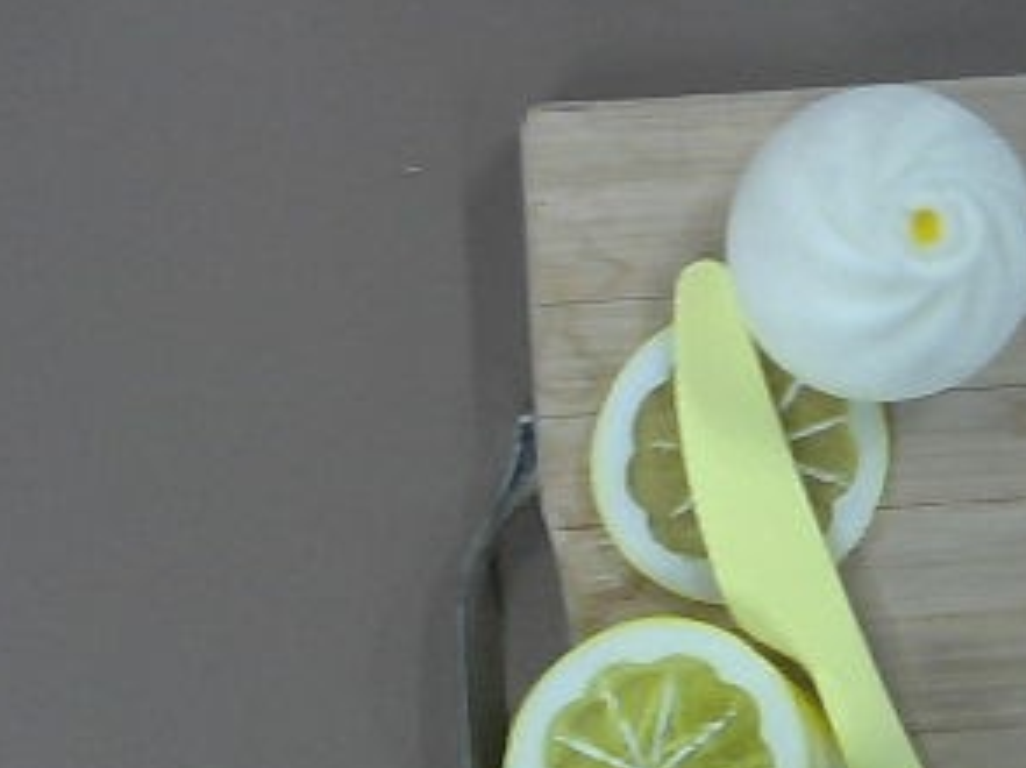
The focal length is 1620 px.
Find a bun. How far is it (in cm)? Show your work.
Position in the image: (884, 239)
Opposite edges: (836, 92), (937, 393)
Size in the image = sqrt((937 - 836)^2 + (393 - 92)^2) = 317 px
Actual size ≈ 5.9 cm
Distance = focal length * actual size / size in the image = 1620 * 5.9 / 317 = 30.2 cm
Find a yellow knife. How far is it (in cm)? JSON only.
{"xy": [797, 637], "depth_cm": 31.4}
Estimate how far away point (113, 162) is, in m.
0.337
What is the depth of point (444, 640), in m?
0.335
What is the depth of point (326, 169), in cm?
33.9
